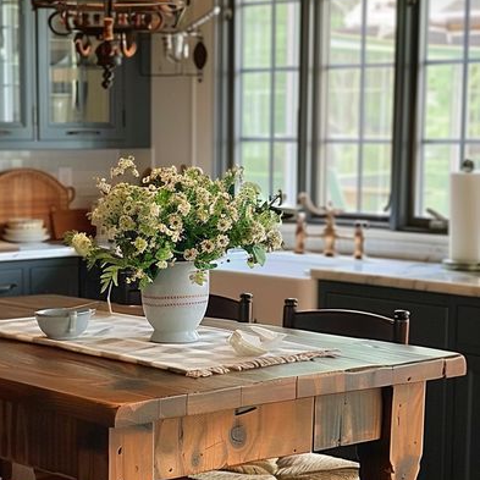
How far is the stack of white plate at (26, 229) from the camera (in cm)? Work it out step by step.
Edges: (3, 230), (49, 232)
Physical size ~ 22.8 cm
Apparent size = sqrt((49 - 3)**2 + (232 - 230)**2) = 46 px
Focal length ~ 1280 px
Distance from the camera = focal length * physical size / apparent size = 1280 * 22.8 / 46 = 634.4 cm
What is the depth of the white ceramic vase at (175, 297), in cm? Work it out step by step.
Edges: (175, 262), (175, 344)
Physical size ~ 21.3 cm
Apparent size = 344 - 262 = 82 px
Distance from the camera = focal length * physical size / apparent size = 1280 * 21.3 / 82 = 332.5 cm
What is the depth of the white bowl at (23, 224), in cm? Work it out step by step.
Edges: (6, 224), (44, 224)
Physical size ~ 19.2 cm
Apparent size = 44 - 6 = 38 px
Distance from the camera = focal length * physical size / apparent size = 1280 * 19.2 / 38 = 646.7 cm
